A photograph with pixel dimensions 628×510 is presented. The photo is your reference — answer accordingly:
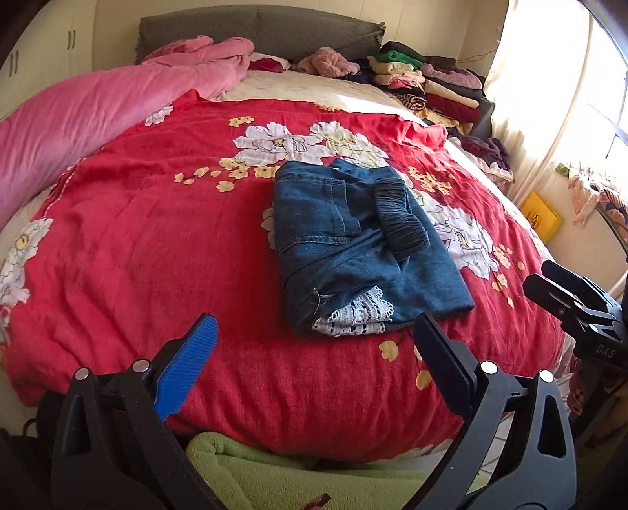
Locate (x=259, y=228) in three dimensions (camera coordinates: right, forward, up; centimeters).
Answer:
(-5.5, 24.1, 2.2)

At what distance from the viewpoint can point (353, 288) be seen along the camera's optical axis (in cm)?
16.4

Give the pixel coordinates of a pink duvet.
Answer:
(86,118)

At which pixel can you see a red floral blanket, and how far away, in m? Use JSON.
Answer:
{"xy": [165, 235], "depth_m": 0.213}

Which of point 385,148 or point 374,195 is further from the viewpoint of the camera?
point 385,148

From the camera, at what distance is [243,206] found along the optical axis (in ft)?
0.850

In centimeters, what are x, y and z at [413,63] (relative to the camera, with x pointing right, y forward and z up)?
(75.6, 130.9, 141.7)

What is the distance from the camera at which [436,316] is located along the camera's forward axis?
19.6 cm

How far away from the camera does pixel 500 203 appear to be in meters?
0.417

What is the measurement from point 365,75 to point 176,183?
1.786 m

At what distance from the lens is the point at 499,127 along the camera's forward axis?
1.299 m

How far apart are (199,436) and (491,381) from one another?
173mm

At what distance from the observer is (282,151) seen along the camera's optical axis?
353mm

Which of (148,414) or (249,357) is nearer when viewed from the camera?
(148,414)

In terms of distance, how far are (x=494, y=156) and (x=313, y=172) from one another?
5.360 ft

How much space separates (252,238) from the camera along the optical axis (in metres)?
0.232

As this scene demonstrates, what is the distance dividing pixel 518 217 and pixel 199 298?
636 mm

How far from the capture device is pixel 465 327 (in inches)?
8.00

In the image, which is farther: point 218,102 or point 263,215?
point 218,102

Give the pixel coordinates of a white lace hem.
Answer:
(353, 318)
